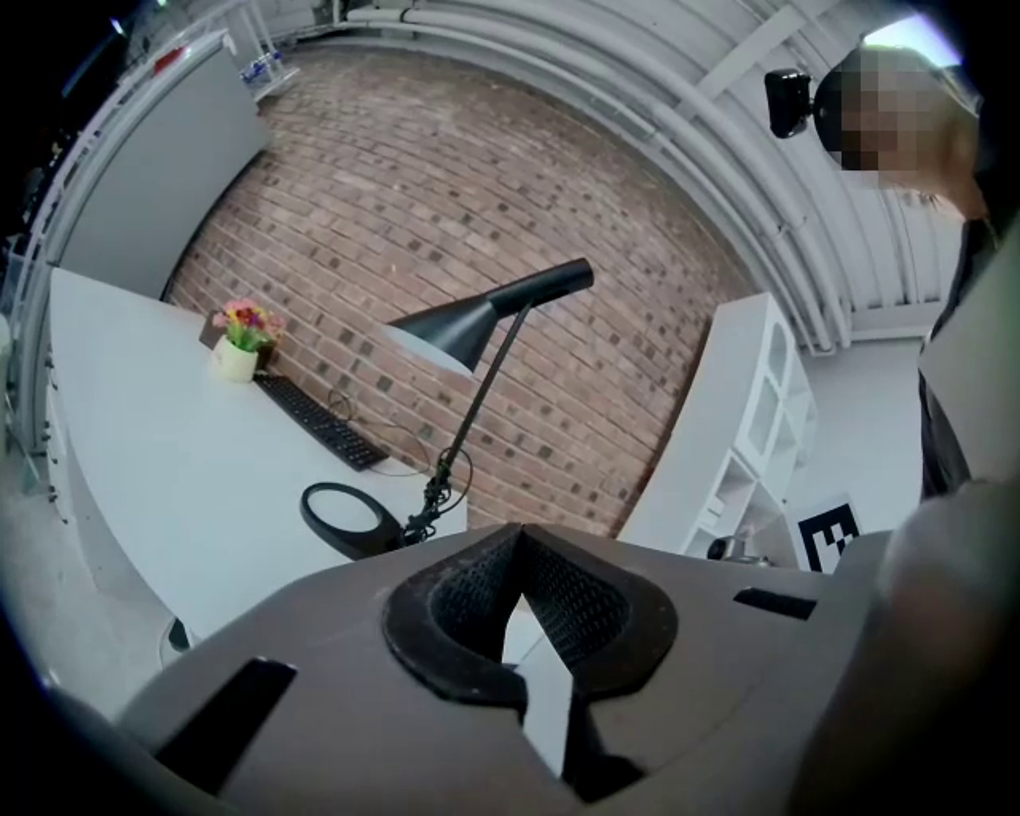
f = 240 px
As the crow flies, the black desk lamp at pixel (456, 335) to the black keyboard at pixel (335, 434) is 432 mm.
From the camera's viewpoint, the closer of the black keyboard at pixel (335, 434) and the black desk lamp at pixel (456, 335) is the black desk lamp.
